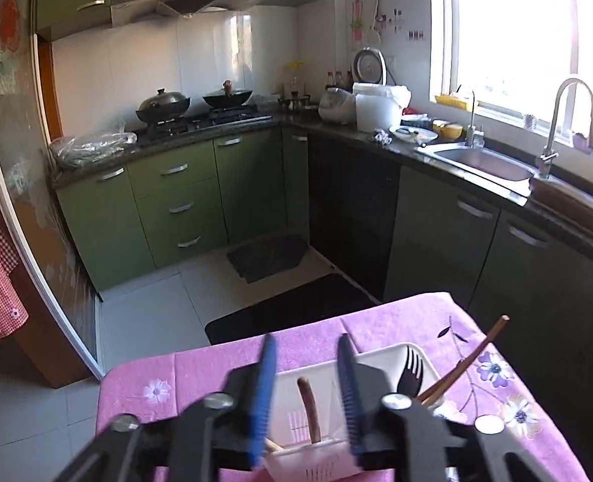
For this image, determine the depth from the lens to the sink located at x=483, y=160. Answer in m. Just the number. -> 1.07
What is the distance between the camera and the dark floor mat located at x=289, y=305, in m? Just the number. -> 1.52
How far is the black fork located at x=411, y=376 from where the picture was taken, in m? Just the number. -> 0.22
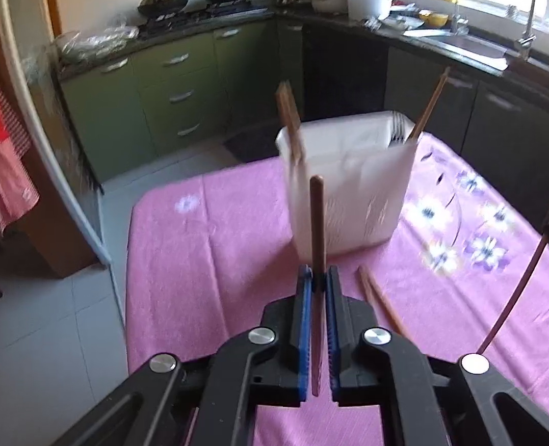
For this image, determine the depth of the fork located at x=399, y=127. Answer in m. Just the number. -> 0.32
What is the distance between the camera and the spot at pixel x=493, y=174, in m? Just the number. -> 0.84
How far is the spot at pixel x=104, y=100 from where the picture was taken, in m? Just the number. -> 1.41
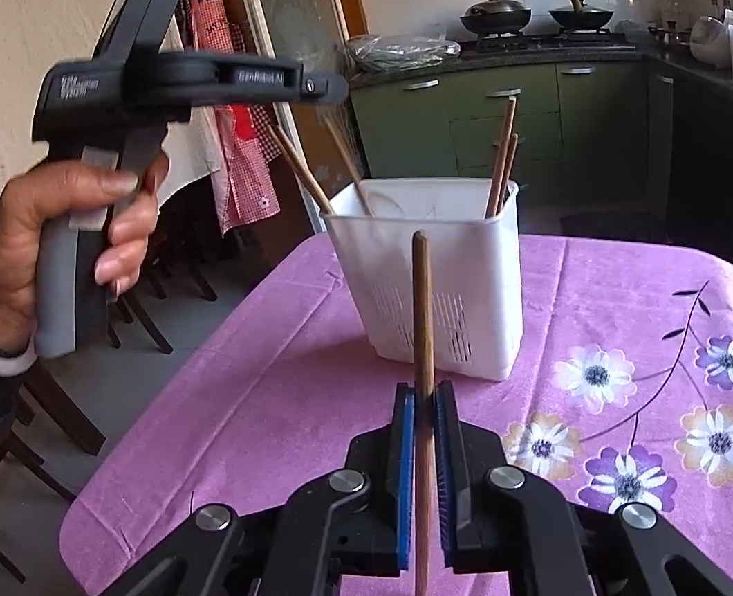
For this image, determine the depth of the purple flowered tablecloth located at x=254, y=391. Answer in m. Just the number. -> 0.42
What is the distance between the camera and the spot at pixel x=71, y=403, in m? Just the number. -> 1.35
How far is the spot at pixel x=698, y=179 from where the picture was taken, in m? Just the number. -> 1.05
